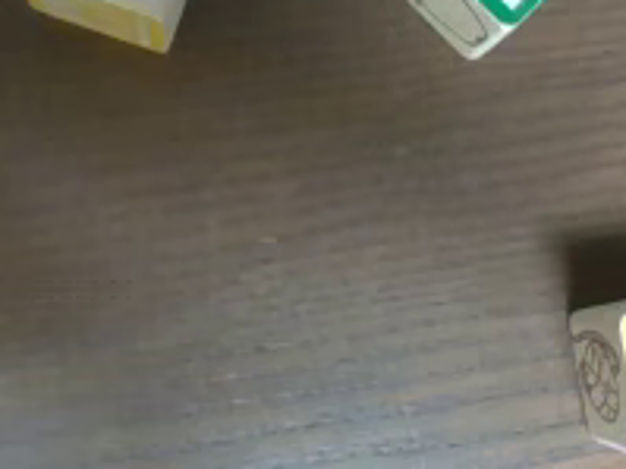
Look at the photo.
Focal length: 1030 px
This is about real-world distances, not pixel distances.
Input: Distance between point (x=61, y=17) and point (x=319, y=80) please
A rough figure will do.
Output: 56 mm
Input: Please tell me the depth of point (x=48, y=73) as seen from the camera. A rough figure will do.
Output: 223 mm
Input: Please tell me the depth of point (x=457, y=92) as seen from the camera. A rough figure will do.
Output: 232 mm
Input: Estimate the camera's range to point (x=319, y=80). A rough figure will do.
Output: 228 mm
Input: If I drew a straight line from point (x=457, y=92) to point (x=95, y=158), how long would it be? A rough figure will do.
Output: 81 mm
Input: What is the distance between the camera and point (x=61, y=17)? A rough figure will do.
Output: 218 mm
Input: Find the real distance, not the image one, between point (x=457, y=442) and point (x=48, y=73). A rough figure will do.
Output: 120 mm
